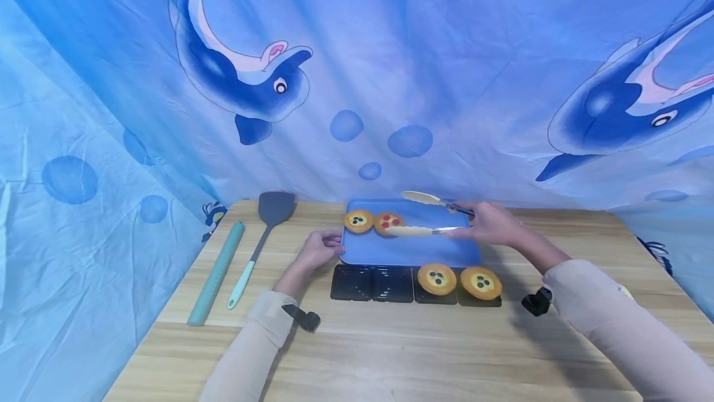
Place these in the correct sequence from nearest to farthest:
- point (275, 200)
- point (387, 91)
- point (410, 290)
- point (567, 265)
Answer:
point (567, 265) < point (387, 91) < point (410, 290) < point (275, 200)

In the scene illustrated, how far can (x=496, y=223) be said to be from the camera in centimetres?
42.2

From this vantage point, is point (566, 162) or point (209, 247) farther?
point (209, 247)

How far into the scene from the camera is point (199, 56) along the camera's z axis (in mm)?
418

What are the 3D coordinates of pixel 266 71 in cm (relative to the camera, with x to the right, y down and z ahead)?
(-16.0, -23.9, 43.0)

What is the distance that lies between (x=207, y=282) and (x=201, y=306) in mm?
53

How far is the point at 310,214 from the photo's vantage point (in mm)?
684

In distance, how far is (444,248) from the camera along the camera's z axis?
59.3cm

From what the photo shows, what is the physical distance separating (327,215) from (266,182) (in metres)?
0.183

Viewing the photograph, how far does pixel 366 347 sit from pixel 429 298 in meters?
0.154

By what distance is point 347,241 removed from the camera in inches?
23.78

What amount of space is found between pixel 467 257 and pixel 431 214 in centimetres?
13.9

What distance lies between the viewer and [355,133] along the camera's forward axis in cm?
53.3

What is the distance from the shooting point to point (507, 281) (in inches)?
21.26

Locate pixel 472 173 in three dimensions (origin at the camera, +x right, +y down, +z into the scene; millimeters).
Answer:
(234, -66, 555)

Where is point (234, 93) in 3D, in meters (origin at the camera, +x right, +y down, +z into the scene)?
(-0.232, -0.215, 0.468)

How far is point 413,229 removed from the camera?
513mm

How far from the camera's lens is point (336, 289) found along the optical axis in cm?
52.3

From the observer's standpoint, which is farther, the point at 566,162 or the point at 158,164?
the point at 158,164

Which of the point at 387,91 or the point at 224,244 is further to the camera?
the point at 224,244

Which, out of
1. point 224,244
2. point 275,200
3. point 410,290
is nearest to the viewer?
point 410,290

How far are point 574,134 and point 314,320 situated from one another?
56.0 centimetres

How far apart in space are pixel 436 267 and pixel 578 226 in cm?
38.3
